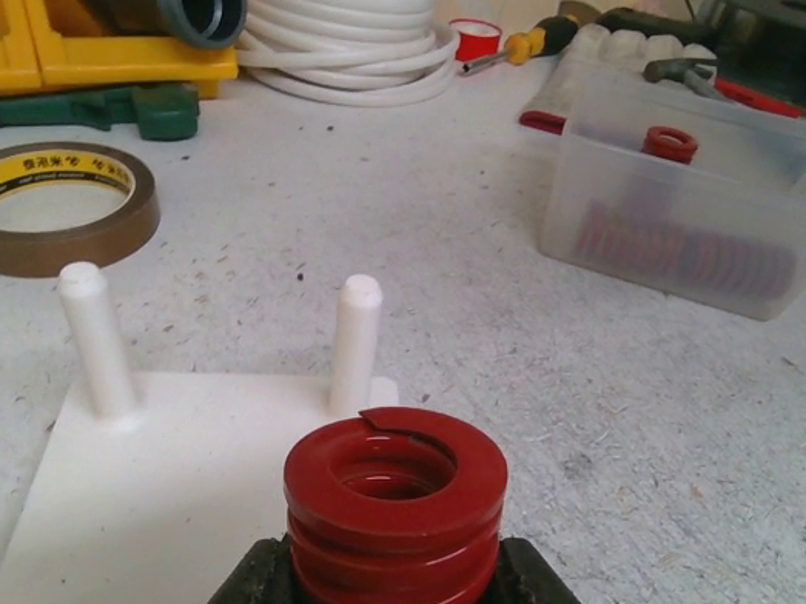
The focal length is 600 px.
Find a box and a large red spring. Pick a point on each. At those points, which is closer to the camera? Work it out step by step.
Box: pixel (732, 231), depth ≈ 29.2 cm
Large red spring: pixel (393, 487), depth ≈ 9.9 cm
Depths: 9.9 < 29.2
Answer: large red spring
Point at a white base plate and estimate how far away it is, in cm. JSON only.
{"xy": [144, 510], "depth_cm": 18.9}
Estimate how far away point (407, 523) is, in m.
0.076
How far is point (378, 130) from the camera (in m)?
0.433
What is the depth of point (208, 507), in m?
0.193
